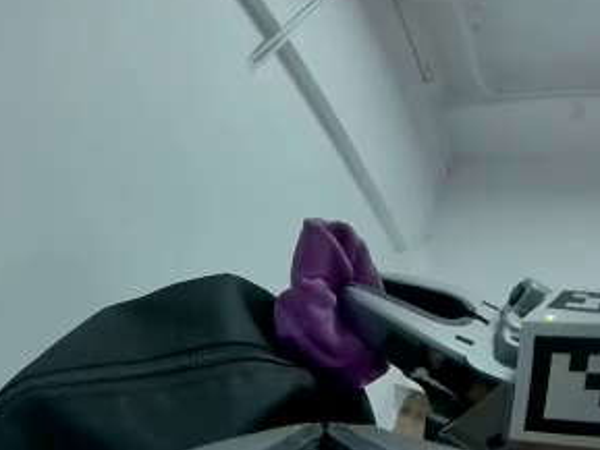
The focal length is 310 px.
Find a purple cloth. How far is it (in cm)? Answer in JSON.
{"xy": [331, 260], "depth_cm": 22.1}
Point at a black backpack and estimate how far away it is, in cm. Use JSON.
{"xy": [183, 368], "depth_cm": 15.4}
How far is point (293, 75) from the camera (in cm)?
102.9
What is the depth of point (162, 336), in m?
0.17
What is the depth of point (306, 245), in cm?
22.6
